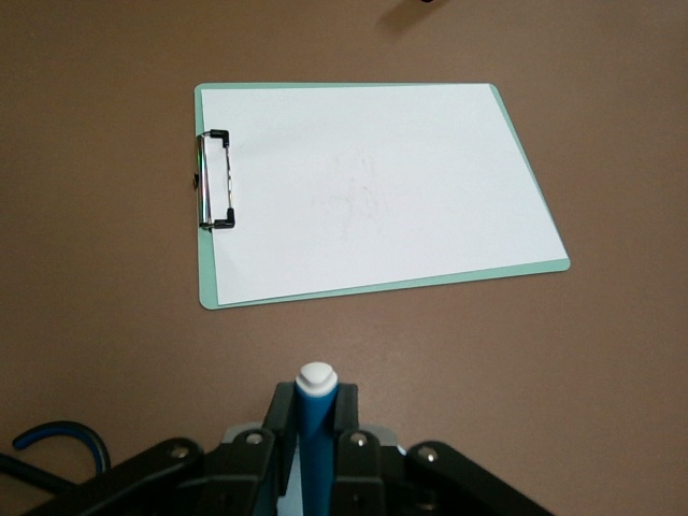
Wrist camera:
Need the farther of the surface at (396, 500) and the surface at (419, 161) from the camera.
the surface at (419, 161)
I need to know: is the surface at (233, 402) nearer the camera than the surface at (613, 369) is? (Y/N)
Y
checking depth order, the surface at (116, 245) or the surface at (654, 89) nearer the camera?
the surface at (116, 245)
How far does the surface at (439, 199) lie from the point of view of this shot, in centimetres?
roughly 37.0 cm
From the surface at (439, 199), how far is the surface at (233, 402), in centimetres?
roughly 23.6 cm
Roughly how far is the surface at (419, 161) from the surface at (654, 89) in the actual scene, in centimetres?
roughly 33.6 cm
